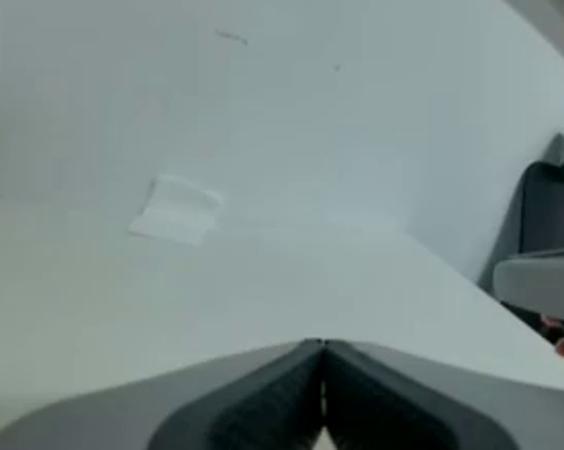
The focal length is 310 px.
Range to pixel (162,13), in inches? 13.6 inches.
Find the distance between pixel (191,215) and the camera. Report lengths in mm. 484 millimeters.
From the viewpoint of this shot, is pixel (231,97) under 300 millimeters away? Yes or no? No.
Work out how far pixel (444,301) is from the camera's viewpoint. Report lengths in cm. 42.0 centimeters.
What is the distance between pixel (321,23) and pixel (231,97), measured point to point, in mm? 178 millimeters.
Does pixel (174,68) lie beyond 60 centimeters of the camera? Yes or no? No.
